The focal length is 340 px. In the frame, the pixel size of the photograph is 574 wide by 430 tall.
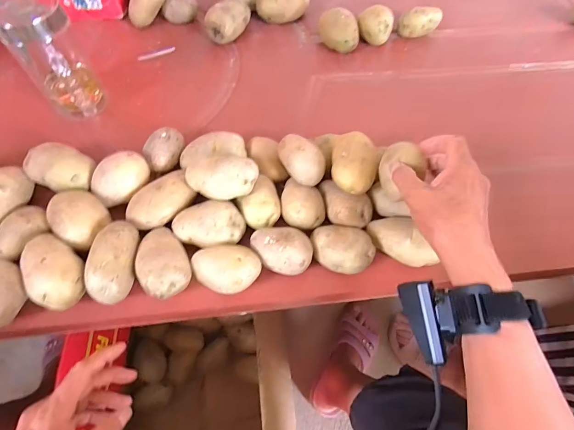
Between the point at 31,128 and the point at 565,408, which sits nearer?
the point at 565,408

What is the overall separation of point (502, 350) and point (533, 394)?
0.101 feet

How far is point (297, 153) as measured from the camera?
378mm

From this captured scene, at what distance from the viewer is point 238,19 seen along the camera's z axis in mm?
546

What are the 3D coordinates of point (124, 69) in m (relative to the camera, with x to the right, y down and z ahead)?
(-0.250, -0.223, 0.525)

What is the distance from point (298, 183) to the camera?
0.39 metres

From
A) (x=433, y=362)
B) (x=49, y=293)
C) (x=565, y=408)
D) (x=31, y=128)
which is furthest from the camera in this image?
(x=31, y=128)

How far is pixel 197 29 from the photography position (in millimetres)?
597

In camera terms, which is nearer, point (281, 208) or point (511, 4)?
point (281, 208)

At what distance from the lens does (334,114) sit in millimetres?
506

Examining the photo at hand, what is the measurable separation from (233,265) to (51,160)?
25.0 centimetres

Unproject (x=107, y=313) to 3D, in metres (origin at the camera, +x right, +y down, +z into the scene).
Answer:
(-0.191, 0.105, 0.363)

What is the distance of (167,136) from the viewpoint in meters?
0.42

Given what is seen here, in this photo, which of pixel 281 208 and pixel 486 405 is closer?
pixel 486 405

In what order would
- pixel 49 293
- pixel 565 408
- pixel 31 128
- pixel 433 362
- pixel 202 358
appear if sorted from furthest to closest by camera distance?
pixel 202 358, pixel 31 128, pixel 49 293, pixel 433 362, pixel 565 408

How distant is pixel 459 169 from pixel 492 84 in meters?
0.35

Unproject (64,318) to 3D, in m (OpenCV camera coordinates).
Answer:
(-0.229, 0.107, 0.353)

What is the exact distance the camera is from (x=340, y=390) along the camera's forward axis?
623 millimetres

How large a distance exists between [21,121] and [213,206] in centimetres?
37.1

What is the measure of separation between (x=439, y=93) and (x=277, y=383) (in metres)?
0.49

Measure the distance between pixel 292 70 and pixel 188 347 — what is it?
52.3 centimetres

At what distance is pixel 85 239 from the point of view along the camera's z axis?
0.36m

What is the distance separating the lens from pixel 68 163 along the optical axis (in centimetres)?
38.9
